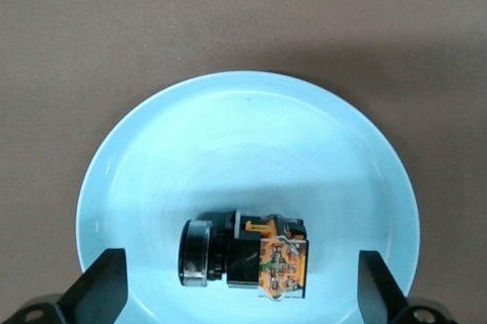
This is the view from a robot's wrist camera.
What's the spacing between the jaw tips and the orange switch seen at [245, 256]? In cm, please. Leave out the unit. 3.8
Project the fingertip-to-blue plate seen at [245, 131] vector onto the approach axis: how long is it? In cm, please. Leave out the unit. 5.8
